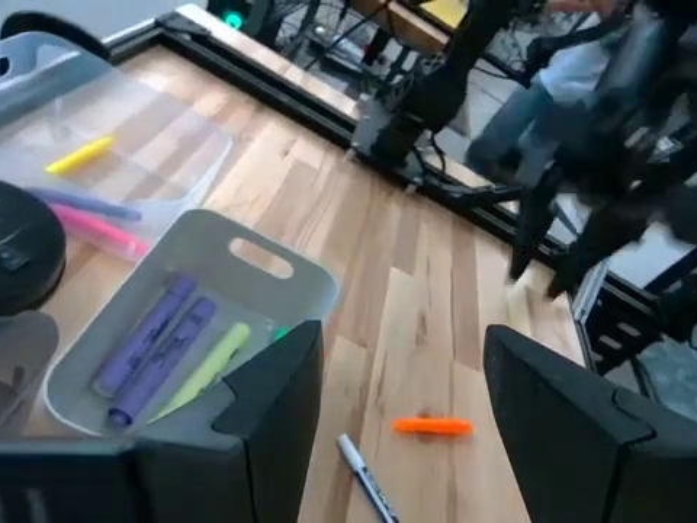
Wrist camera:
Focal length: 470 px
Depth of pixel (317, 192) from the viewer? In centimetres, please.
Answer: 61.6 cm
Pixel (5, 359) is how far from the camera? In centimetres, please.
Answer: 31.2 cm
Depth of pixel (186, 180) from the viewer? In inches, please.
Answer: 20.2 in
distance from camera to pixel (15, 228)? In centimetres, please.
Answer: 35.0 cm
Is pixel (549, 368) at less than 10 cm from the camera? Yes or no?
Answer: Yes
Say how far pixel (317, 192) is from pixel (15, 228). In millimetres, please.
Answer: 340 mm
